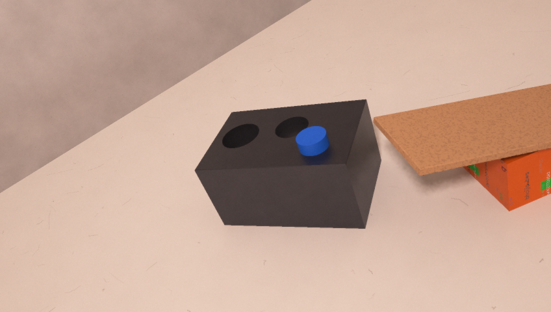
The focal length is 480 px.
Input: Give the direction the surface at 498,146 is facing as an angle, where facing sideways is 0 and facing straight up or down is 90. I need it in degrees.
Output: 76
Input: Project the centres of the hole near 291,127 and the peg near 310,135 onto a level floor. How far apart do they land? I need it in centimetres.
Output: 3.3
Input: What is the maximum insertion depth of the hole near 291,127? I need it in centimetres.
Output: 0.7
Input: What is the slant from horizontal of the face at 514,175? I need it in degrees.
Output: 90
